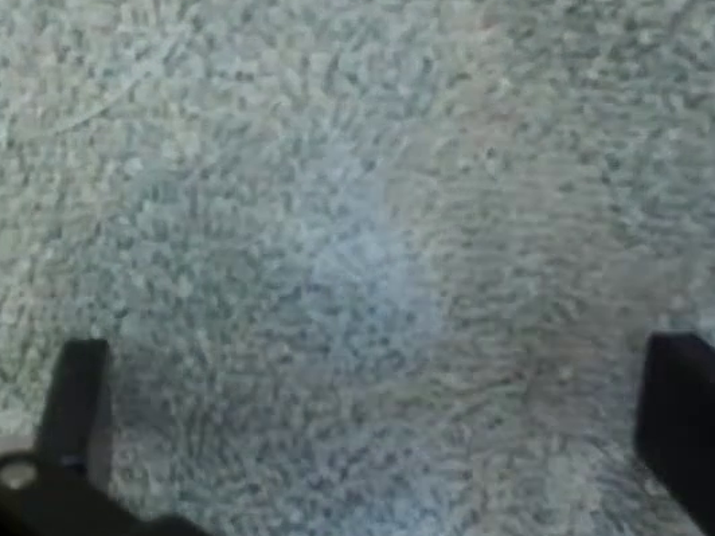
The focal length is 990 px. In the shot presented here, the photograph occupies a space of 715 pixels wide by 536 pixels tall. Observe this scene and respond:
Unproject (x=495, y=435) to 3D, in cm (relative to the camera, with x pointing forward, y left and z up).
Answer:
(19.2, -2.5, -3.2)

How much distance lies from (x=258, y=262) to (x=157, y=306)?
20 mm

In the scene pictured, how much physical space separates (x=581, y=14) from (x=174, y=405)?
0.098 metres

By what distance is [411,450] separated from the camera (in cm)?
19.0

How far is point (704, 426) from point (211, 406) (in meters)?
0.082

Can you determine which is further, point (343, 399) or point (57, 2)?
point (343, 399)

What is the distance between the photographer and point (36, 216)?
0.165 metres

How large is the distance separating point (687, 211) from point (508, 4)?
4.8cm

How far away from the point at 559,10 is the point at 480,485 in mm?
89

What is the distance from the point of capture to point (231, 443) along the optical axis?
18.3 cm

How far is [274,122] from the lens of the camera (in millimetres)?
166

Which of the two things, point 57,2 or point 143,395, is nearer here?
point 57,2

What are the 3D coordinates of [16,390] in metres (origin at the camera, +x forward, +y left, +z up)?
(0.173, 0.062, -0.022)

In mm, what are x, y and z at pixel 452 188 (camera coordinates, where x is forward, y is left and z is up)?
(174, -16, 14)

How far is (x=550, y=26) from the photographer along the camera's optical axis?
170 millimetres

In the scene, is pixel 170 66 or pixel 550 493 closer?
pixel 170 66

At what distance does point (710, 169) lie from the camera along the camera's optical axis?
0.587 ft

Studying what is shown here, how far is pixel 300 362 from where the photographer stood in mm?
179

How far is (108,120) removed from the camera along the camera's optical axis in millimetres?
162

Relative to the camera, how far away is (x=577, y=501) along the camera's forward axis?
198 millimetres
